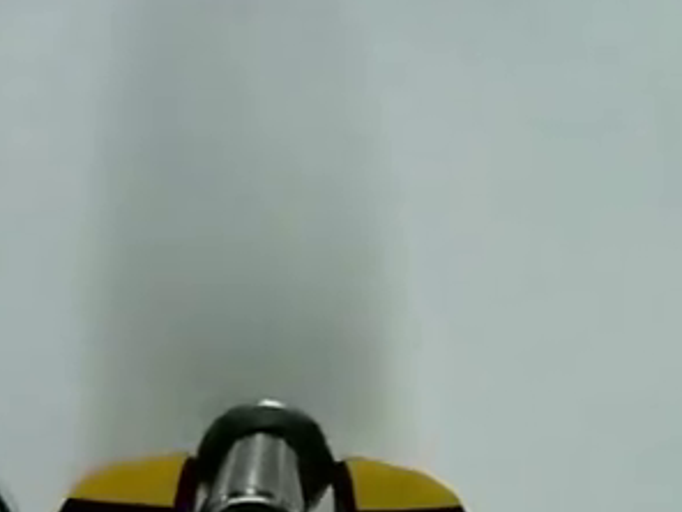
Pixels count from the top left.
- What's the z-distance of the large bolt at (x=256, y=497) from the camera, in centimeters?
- 7.4 cm
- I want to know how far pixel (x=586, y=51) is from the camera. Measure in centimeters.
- 17.9 cm
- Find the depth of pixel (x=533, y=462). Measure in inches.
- 5.7 in
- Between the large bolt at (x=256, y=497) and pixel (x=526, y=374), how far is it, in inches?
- 4.2 in
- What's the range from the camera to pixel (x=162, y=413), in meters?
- 0.134 m
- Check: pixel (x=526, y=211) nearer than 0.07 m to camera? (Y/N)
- N
